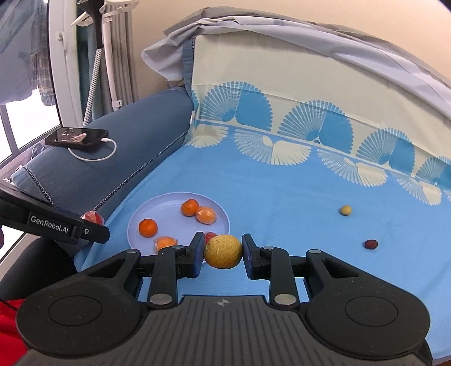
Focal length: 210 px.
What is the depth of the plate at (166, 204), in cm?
42.0
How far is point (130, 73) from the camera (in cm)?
93.7
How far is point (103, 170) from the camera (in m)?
0.390
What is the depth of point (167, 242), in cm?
33.8
